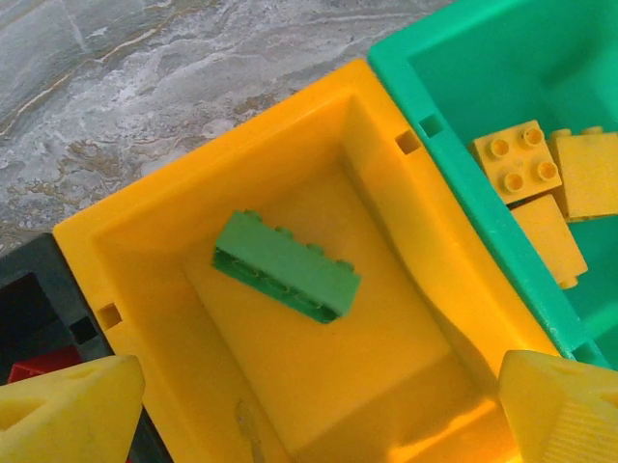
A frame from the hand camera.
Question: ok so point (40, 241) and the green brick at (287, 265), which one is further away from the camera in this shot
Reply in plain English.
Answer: For point (40, 241) versus the green brick at (287, 265), the deeper object is the green brick at (287, 265).

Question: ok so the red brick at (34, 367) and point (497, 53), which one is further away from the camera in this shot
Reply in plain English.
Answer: For the red brick at (34, 367) versus point (497, 53), the deeper object is point (497, 53).

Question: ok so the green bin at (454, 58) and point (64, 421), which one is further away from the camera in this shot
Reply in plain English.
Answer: For the green bin at (454, 58) versus point (64, 421), the deeper object is the green bin at (454, 58).

